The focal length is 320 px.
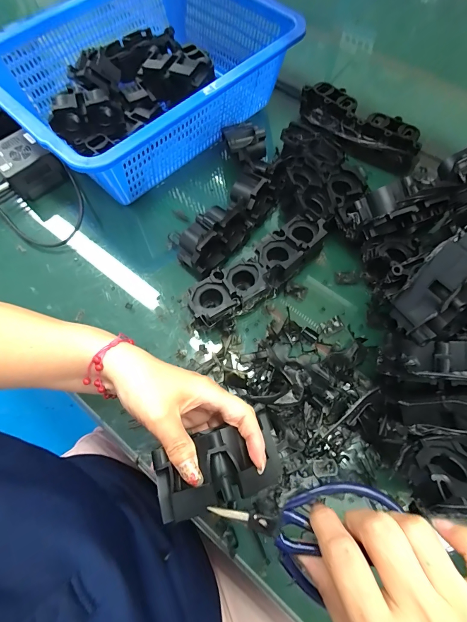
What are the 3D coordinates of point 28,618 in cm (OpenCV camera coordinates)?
(-12.2, 18.4, 19.4)

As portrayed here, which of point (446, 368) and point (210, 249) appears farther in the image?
point (210, 249)

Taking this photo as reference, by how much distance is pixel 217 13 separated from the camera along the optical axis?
55.5 centimetres

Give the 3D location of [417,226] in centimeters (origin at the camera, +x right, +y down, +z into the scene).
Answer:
(23.6, -10.8, 41.5)

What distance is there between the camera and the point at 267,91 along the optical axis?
0.527m

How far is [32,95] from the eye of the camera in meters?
0.528

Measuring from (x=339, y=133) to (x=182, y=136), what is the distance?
246 mm

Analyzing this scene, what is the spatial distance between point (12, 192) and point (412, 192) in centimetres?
54.7

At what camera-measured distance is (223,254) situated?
0.443 meters

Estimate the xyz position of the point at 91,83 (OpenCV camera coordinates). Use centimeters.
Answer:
(-21.1, -34.0, 48.3)

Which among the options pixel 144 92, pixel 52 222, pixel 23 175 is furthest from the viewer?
pixel 52 222

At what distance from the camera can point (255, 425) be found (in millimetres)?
249

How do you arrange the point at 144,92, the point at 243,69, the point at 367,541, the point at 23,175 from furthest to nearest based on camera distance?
the point at 144,92 > the point at 23,175 > the point at 243,69 > the point at 367,541

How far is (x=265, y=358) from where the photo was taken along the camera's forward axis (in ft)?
1.252

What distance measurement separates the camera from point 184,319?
1.360 feet

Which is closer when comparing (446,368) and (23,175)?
(446,368)

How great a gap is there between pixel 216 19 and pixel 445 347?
64.2 centimetres

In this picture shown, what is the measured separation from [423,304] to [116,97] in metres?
0.537

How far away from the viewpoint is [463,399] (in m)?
0.297

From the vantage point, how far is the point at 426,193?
355 millimetres

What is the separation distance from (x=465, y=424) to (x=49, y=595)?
1.175 ft

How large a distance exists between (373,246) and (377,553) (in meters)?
0.340

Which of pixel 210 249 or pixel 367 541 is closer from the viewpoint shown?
pixel 367 541
